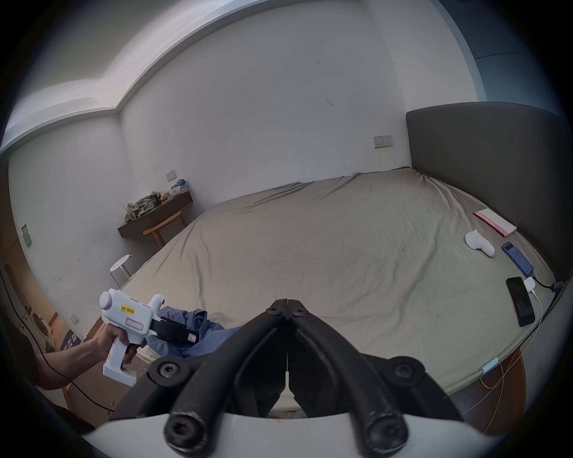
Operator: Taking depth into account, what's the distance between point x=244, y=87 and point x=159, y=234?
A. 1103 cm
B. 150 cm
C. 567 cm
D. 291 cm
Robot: B
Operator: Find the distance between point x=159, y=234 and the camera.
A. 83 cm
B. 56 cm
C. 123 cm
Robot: C
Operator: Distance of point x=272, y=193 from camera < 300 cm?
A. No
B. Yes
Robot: B
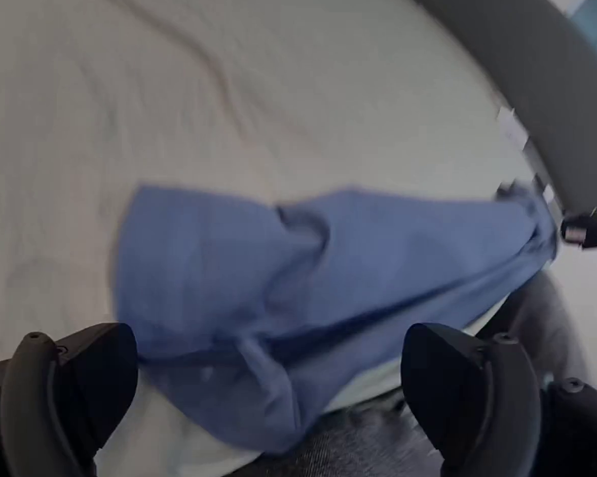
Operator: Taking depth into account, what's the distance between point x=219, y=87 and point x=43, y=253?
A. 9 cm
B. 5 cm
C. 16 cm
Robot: C
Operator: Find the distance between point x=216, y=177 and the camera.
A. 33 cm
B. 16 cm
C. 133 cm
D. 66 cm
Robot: B
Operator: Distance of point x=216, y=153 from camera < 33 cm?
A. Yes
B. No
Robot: A
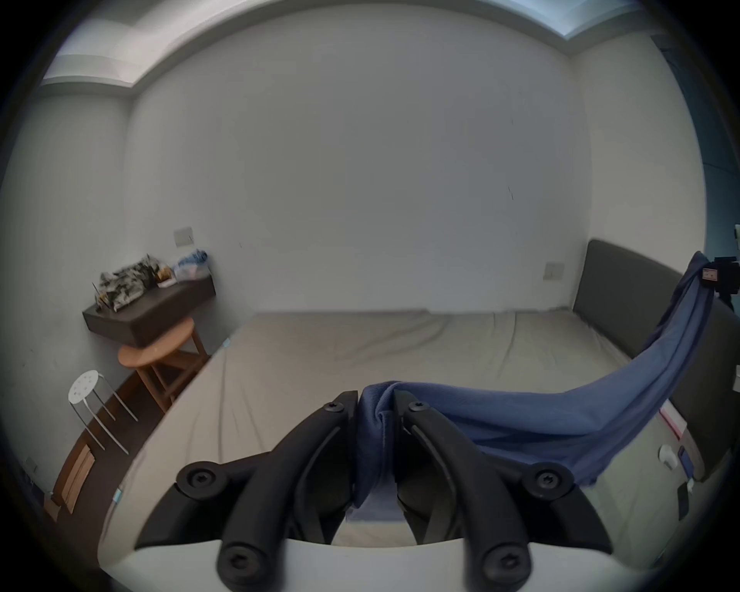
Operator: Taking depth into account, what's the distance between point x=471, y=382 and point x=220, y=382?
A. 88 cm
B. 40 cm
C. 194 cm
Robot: A
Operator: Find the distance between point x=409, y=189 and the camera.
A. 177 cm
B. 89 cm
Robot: B
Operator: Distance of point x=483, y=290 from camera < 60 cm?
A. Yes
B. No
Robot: B
